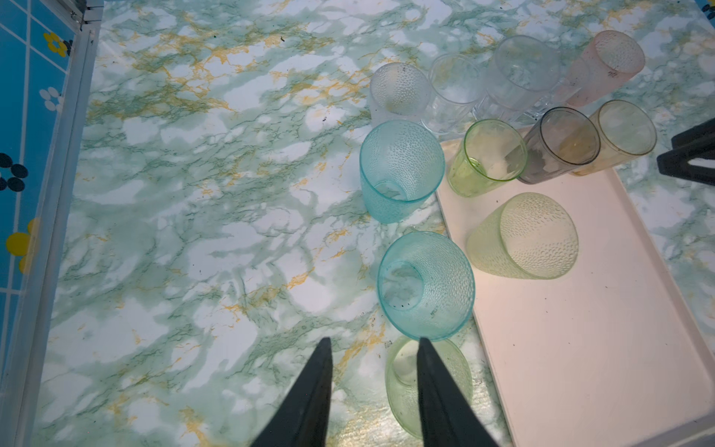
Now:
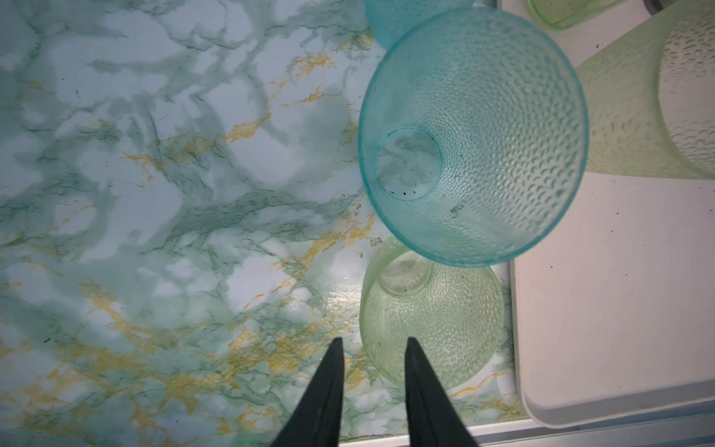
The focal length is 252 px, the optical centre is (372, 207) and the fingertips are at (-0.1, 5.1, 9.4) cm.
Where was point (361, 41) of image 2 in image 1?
[364, 219]
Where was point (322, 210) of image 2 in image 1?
[350, 326]
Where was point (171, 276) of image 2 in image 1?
[245, 394]
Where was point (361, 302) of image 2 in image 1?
[385, 392]
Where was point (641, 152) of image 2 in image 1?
[511, 269]
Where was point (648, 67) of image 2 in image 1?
[496, 235]
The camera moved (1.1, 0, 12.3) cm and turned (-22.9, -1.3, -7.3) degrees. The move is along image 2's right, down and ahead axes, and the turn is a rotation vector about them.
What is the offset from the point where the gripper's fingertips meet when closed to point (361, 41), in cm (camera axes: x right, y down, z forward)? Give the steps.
Same point in image 1: (364, 219)
Lens distortion: small, but non-square pixels can throw off triangulation
Depth by eye ≈ 18.7 cm
Right of the camera ≈ -0.9 cm
Down from the camera ≈ -11.5 cm
Offset = (right, down, depth) − fingertips = (-0.9, -11.5, 18.7) − (-0.1, 5.1, 9.4) = (-0.8, -16.6, 9.3) cm
Would the fingertips close on that exact spot? no
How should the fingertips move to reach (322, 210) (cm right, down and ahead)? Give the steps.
Same point in image 1: (350, 326)
Lens distortion: small
With the camera's turn undone = (350, 326) rotated by (22.9, 1.3, 7.3) degrees = (350, 215)
Parallax in x = 350 − 322 = 28 px
Pixels from centre = 350 − 372 = -22 px
Depth = (focal length × move right − pixels from centre × move ahead) ÷ parallax = (252 × 1.1 − (-22) × 12.3) ÷ 28 = (277.2 − (-270.6)) ÷ 28 = 547.8 ÷ 28 = 19.6 cm
Right of the camera = (x − centre x) × depth ÷ focal length = (322 − 372) × 19.6 ÷ 252 = -3.9 cm
Down from the camera = (y − centre y) × depth ÷ focal length = (210 − 207) × 19.6 ÷ 252 = 0.2 cm
Offset = (right, down, depth) − fingertips = (-3.9, 0.2, 19.6) − (-0.1, 5.1, 9.4) = (-3.8, -4.9, 10.2) cm
Would the fingertips close on that exact spot? no
